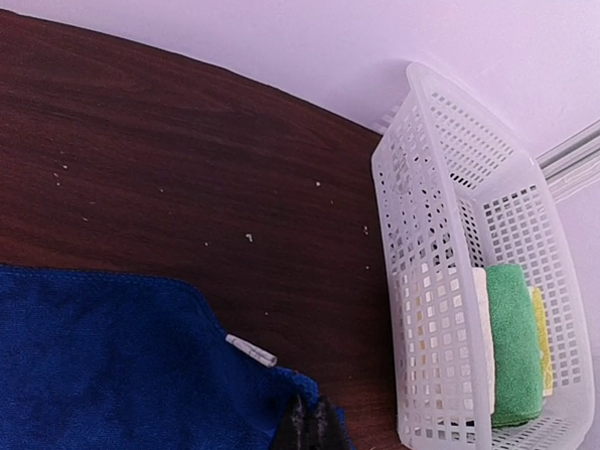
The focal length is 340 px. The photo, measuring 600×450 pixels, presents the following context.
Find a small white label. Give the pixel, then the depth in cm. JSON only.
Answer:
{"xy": [252, 350], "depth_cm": 18.6}

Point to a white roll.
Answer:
(482,320)

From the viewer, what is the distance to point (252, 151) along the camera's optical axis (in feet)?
0.881

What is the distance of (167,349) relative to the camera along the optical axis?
0.582ft

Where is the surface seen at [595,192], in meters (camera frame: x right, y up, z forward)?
(0.396, 0.044, 0.337)

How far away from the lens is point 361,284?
0.273 metres

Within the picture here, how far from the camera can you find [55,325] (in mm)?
148

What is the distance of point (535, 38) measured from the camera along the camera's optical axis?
241mm

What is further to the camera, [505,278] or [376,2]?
[505,278]

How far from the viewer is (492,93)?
30.7 centimetres

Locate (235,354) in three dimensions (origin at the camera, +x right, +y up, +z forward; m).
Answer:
(-0.039, -0.077, 0.192)

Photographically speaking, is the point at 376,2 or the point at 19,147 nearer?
the point at 19,147

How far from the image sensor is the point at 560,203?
15.05 inches

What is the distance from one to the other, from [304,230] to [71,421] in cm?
20.8

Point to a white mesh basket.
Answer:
(430, 291)

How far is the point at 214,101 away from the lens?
0.270 metres

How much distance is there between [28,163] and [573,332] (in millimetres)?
518

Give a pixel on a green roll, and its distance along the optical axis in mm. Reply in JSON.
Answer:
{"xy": [510, 340], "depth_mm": 252}

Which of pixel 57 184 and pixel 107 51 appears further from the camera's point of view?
pixel 107 51

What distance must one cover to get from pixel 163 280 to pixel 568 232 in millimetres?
482

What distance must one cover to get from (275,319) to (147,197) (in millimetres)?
117
